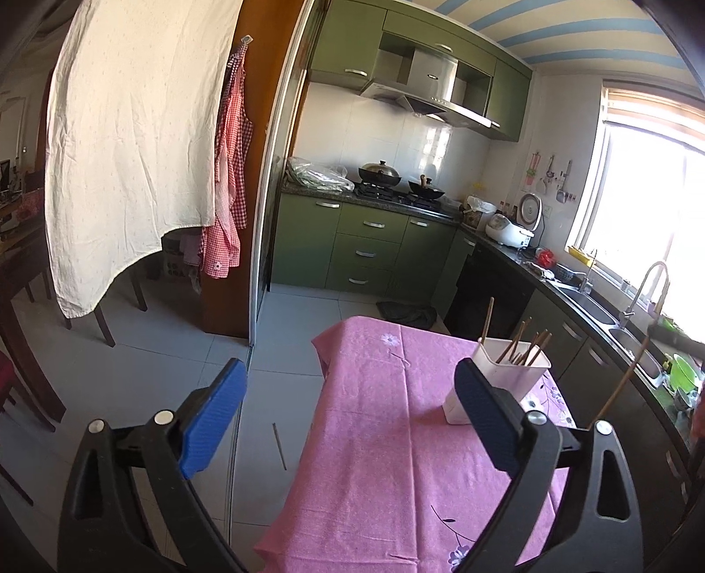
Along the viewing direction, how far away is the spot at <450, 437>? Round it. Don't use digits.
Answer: Thirty-nine centimetres.
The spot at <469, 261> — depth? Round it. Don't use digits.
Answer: One hundred sixty-seven centimetres.
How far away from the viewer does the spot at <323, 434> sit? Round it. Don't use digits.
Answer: Thirty-six centimetres.
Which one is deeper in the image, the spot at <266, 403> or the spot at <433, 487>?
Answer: The spot at <266, 403>.
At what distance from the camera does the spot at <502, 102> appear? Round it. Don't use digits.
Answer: One hundred fifty-three centimetres.
